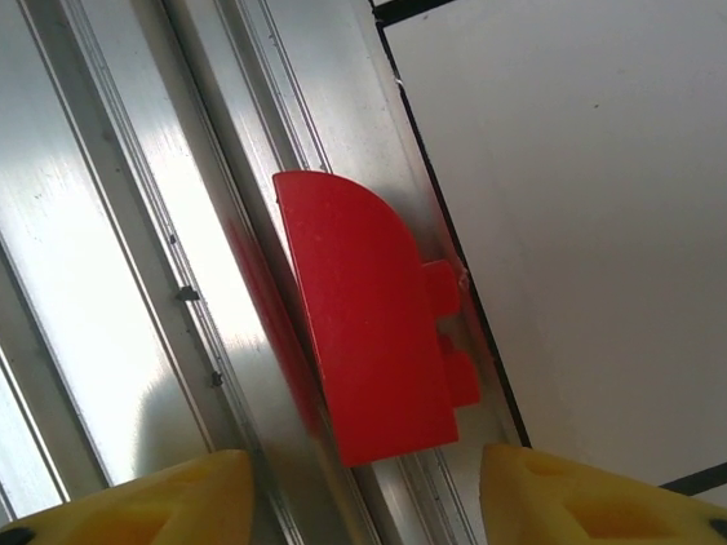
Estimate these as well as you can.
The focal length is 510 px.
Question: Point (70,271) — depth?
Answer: 9.1 centimetres

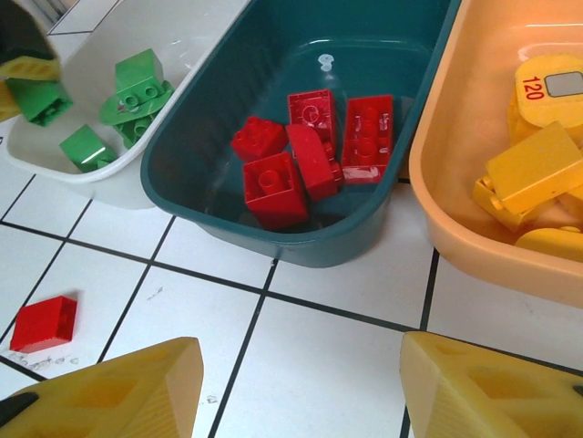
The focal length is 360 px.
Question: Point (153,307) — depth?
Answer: 25.6 centimetres

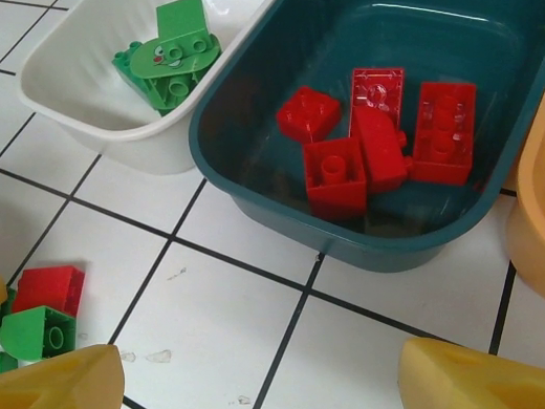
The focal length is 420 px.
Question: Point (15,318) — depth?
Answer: 23.4 centimetres

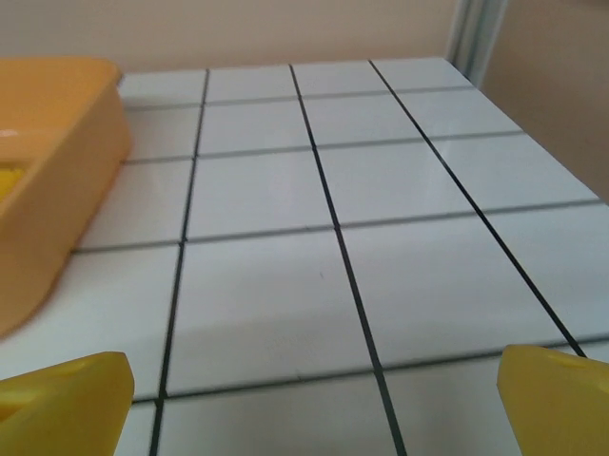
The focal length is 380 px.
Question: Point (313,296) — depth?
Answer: 20.7 centimetres

